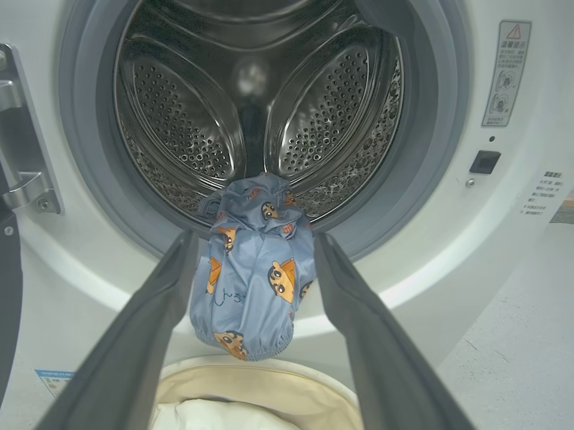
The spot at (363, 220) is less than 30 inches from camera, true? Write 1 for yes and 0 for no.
1
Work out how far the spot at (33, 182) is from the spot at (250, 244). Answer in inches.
Straight line: 8.5 inches.
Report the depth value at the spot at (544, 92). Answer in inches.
The depth is 9.7 inches.
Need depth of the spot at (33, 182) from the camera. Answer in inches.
It's roughly 9.1 inches from the lens.
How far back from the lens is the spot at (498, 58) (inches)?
Roughly 9.2 inches.
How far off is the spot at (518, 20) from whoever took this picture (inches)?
About 8.5 inches from the camera.
